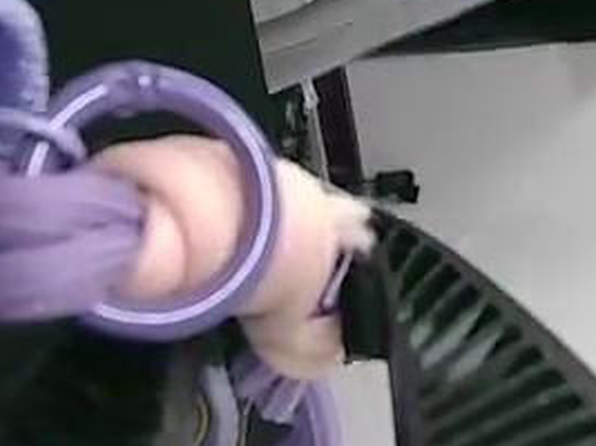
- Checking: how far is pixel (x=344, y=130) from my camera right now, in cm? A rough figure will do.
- 200 centimetres.
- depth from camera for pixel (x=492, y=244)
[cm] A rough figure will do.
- 171 centimetres.
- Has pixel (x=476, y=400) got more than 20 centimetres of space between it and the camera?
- No.
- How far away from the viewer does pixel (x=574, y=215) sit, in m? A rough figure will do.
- 1.65 metres.
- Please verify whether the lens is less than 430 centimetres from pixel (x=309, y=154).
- Yes.
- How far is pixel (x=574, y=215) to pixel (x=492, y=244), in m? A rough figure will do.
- 0.15 metres.
